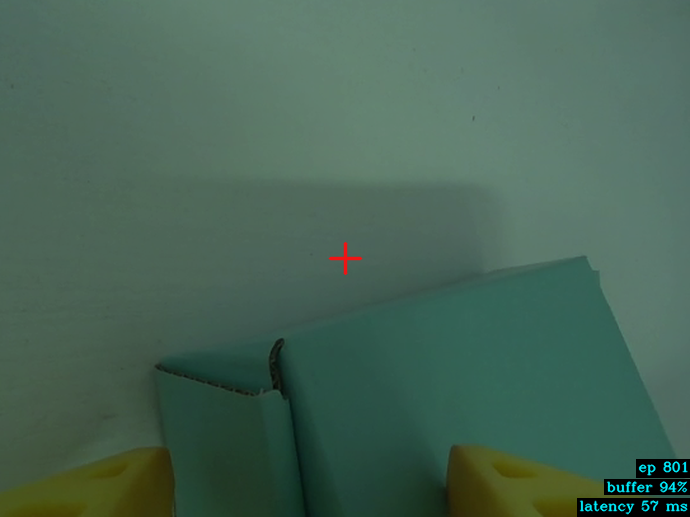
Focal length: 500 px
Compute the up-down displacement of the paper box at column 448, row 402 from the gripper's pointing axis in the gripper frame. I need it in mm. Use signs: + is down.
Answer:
-7
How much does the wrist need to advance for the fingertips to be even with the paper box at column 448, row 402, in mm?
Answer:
12
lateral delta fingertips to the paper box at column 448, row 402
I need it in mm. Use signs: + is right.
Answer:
30
